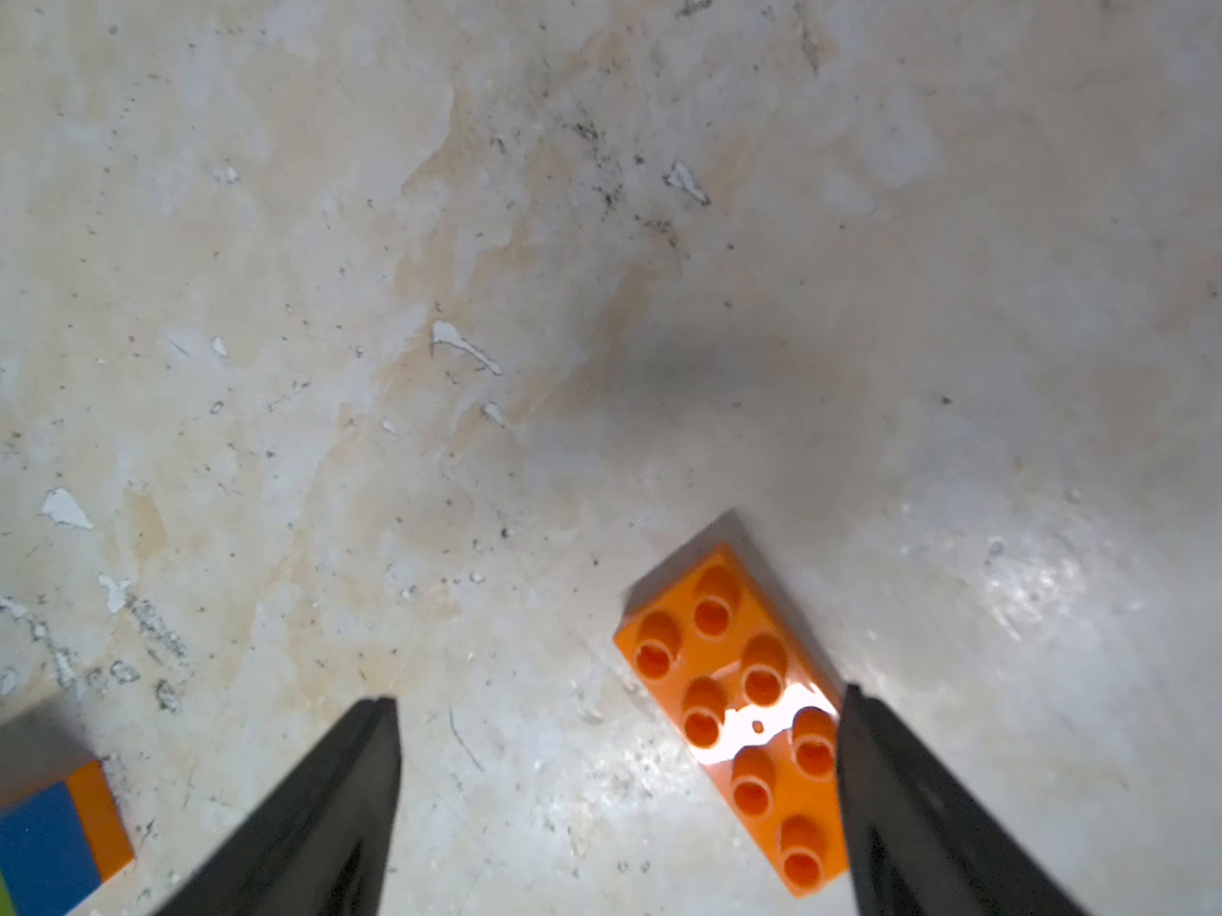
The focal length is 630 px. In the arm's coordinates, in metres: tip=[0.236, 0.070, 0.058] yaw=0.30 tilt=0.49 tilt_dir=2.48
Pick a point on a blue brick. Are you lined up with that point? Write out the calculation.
Blue brick: pixel (36, 836)
Where the gripper would land: (660, 609)
Error right in the picture ≈ -0.172 m
Error up in the picture ≈ -0.075 m
Picture right, in the arm's axes = (cos(yaw), sin(yaw)) = (cos(0.30), sin(0.30)) = (0.955, 0.296)
Picture up, in the arm's axes = (-sin(yaw), cos(yaw)) = (-0.296, 0.955)
Move = error right · picture right + error up · picture up = -0.172 · (0.955, 0.296) + (-0.075) · (-0.296, 0.955) = (-0.142, -0.123) m
New position = tip + move = (0.236, 0.070) + (-0.142, -0.123) = (0.094, -0.053) m
Distance to move = √((-0.142)² + (-0.123)²) = 0.188 m
Lined up (within 0.02 m)? 0.188 ≥ 0.02, so no
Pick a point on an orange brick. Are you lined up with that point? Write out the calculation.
Orange brick: pixel (711, 649)
Where the gripper would land: (660, 609)
Error right in the picture ≈ 0.012 m
Error up in the picture ≈ -0.007 m
Picture right, in the arm's axes = (cos(yaw), sin(yaw)) = (cos(0.30), sin(0.30)) = (0.955, 0.296)
Picture up, in the arm's axes = (-sin(yaw), cos(yaw)) = (-0.296, 0.955)
Move = error right · picture right + error up · picture up = 0.012 · (0.955, 0.296) + (-0.007) · (-0.296, 0.955) = (0.014, -0.003) m
New position = tip + move = (0.236, 0.070) + (0.014, -0.003) = (0.250, 0.067) m
Distance to move = √(0.014² + (-0.003)²) = 0.014 m
Lined up (within 0.02 m)? 0.014 < 0.02, so yes
